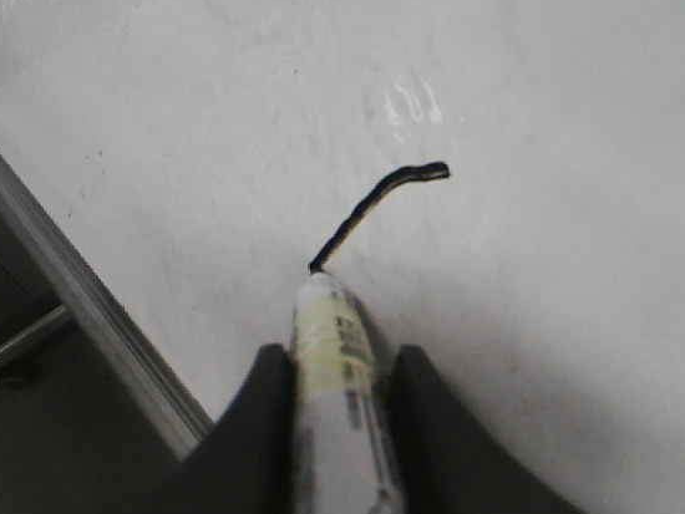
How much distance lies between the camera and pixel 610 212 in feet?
0.44

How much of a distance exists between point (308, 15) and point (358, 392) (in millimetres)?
125

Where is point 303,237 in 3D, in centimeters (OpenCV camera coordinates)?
(-1.2, -0.6, 18.4)

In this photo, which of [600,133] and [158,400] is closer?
[600,133]

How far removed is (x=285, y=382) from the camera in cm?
9.9

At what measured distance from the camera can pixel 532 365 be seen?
146mm

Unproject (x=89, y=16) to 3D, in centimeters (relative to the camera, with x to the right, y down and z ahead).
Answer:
(-10.1, -9.5, 24.1)

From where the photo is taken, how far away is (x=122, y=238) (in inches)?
9.23

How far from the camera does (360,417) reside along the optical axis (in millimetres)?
88

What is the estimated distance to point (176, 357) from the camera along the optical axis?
0.22 metres

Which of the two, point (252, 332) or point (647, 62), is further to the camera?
point (252, 332)

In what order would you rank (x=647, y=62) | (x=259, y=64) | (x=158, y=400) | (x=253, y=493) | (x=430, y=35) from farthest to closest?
(x=158, y=400) → (x=259, y=64) → (x=430, y=35) → (x=647, y=62) → (x=253, y=493)

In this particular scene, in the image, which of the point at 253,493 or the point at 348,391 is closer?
the point at 253,493

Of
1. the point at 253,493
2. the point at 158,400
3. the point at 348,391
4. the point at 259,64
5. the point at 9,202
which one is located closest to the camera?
the point at 253,493

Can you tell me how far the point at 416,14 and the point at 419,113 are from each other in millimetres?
26

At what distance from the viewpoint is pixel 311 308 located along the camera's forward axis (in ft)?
0.45

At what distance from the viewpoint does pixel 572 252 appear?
0.14 metres

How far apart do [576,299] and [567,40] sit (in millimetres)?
59

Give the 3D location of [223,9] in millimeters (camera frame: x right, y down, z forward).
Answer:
(-39, -81, 198)

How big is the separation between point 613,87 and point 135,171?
16.7cm

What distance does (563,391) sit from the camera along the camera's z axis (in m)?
0.14

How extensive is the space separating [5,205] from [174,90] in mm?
121
